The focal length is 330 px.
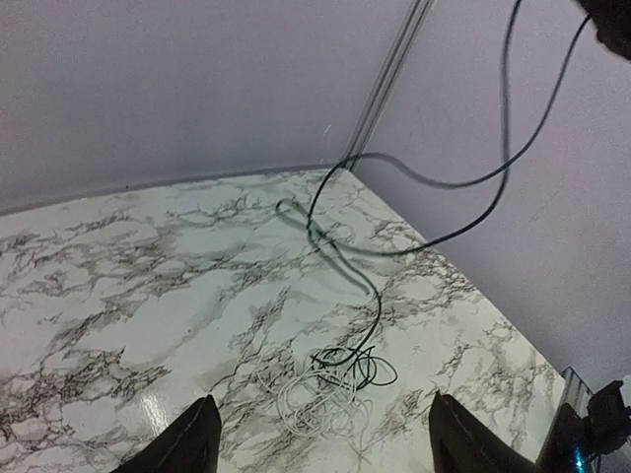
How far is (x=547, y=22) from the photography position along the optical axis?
1.403 feet

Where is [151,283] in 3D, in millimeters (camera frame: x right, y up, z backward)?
(-211, -50, -374)

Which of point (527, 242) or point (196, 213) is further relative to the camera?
point (527, 242)

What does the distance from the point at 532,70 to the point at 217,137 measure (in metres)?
0.61

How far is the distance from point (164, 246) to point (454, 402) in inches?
16.94

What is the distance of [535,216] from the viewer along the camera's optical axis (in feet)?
1.81

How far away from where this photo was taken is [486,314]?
21.98 inches

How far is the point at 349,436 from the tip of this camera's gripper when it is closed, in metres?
0.27

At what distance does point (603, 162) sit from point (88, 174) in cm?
87.6

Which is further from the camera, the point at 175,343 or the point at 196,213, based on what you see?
the point at 196,213

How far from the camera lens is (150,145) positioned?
487mm

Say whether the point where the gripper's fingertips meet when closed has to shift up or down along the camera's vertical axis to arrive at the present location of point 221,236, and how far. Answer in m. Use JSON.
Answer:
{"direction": "up", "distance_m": 0.064}

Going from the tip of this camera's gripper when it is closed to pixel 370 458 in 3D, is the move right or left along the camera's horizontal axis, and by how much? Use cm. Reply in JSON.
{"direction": "right", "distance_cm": 5.1}

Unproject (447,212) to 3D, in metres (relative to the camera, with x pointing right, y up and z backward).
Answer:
(0.275, 0.067, -0.695)

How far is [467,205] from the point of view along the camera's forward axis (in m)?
0.66

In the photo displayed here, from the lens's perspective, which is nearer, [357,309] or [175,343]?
[175,343]

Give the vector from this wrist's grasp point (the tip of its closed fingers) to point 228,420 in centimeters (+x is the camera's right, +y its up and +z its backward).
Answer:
(-9.3, -12.2, -19.5)

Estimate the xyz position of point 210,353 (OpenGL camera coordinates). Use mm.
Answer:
(-122, -121, -338)

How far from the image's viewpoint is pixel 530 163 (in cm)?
53.7

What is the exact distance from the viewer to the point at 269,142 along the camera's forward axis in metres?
0.65

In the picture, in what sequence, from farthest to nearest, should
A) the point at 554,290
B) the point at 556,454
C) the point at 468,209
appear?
the point at 468,209
the point at 554,290
the point at 556,454

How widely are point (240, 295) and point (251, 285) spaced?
2.4 centimetres

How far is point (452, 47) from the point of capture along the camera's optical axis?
589 mm

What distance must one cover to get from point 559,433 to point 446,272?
37.1 cm

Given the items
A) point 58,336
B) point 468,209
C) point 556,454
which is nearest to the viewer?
point 58,336

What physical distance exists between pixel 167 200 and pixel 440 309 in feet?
1.59

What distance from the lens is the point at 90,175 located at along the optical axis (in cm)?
44.4
